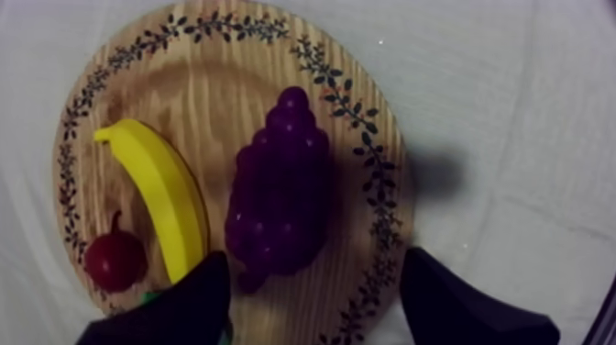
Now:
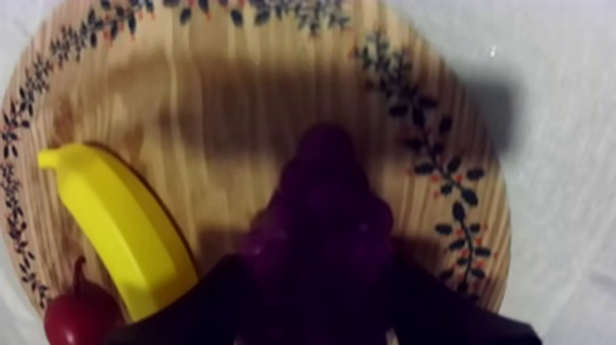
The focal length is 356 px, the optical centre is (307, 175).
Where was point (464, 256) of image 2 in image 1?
[376, 170]
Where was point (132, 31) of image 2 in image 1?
[165, 48]
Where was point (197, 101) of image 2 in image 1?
[205, 87]
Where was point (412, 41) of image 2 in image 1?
[323, 39]
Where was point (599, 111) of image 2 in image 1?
[467, 65]
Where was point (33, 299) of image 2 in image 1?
[72, 256]
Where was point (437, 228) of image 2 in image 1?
[354, 150]
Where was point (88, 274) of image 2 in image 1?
[122, 225]
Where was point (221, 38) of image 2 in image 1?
[219, 50]
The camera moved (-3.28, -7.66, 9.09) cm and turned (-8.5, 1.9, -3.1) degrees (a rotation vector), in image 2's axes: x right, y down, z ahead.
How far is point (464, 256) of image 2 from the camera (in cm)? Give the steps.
Same point in image 1: (376, 170)
Lens distortion: too large to triangulate
Depth ≈ 15.5 cm
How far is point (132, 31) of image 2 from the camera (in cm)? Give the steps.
Same point in image 1: (165, 48)
Lens distortion: too large to triangulate
Depth ≈ 15.0 cm
